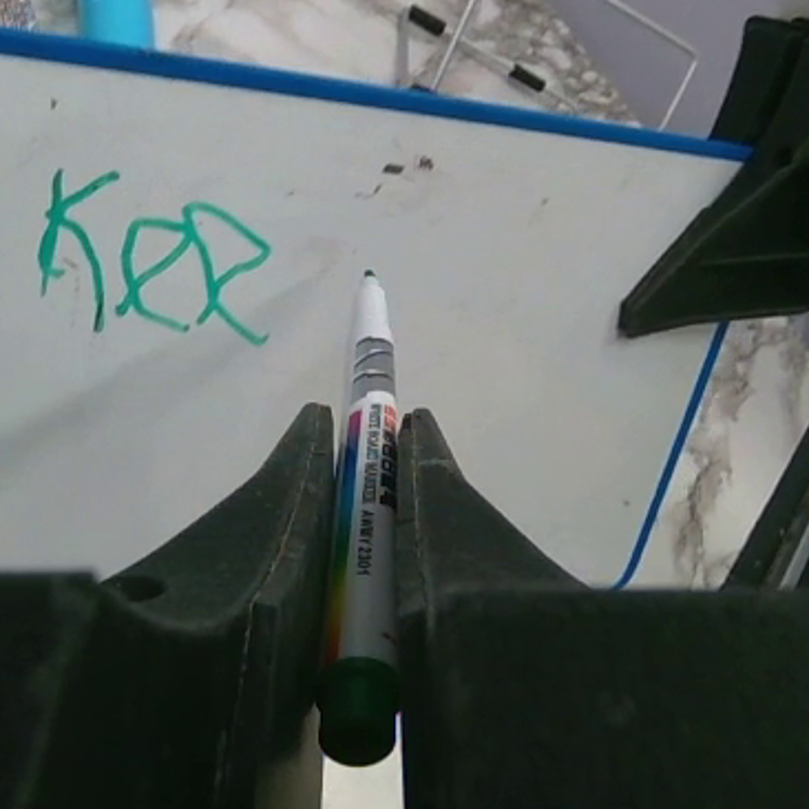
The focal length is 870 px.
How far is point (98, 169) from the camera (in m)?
0.207
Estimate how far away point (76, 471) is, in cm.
23.3
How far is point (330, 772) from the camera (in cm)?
32.2
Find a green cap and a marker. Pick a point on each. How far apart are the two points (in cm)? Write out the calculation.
Green cap: at (361, 686), depth ~ 9.0 cm
Marker: at (361, 639), depth ~ 9.4 cm
Gap in the image plane ~ 0.3 cm
Depth gap = 9.4 - 9.0 = 0.4 cm
Distance = sqrt(gap in the image plane**2 + depth gap**2) = sqrt(0.3**2 + 0.4**2) = 0.5 cm
